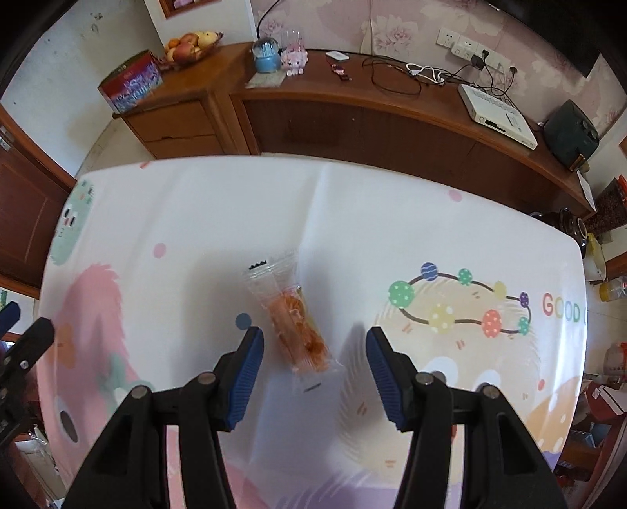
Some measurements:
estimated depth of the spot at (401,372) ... 3.2 inches
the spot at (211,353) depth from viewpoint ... 5.3 inches
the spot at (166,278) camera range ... 5.9 inches
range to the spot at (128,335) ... 5.5 inches
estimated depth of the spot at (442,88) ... 24.6 inches
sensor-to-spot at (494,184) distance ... 30.2 inches
